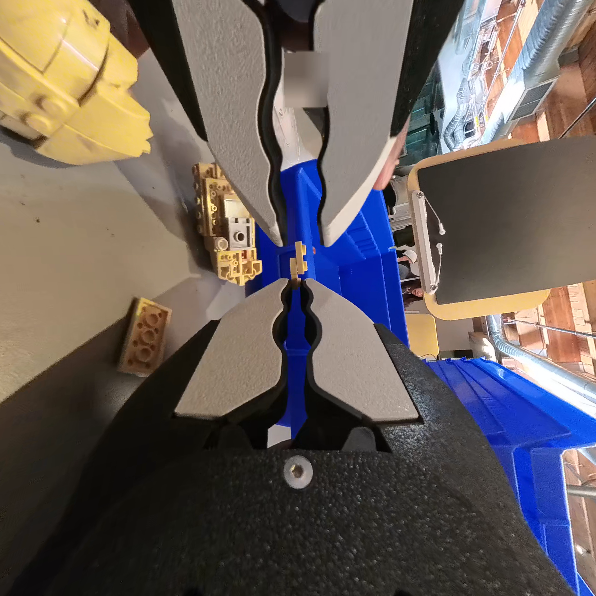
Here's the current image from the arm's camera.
How far into the scene is pixel (x=573, y=456), counting from the camera? Roughly is fine. 421 centimeters from the camera.
Quick one: depth of pixel (x=207, y=283)? Roughly is fine. 16 centimeters from the camera.
Which of pixel (x=214, y=16) or pixel (x=103, y=172) is the shorter distance from the camera? That would be pixel (x=214, y=16).
What depth would a depth sensor at the camera report for pixel (x=572, y=315)? Roughly is fine. It's roughly 414 centimeters from the lens.
please estimate depth for pixel (x=507, y=167)
Roughly is fine. It's 50 centimeters away.
Find the distance between pixel (x=501, y=88) and the camera. Roughly is fine. Estimated at 437 centimeters.
